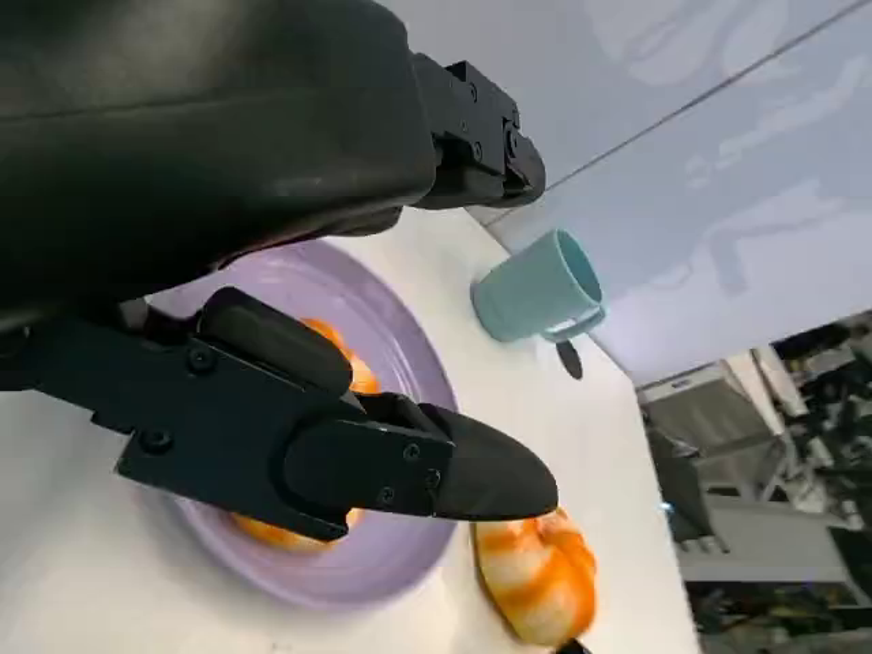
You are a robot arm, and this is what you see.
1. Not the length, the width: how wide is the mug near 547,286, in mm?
My estimate is 114 millimetres.
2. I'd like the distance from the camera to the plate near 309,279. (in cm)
Somewhere near 32.1 centimetres.
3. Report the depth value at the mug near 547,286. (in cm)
The camera is 45.2 centimetres from the mug near 547,286.
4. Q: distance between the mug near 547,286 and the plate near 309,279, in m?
It's about 0.212 metres.
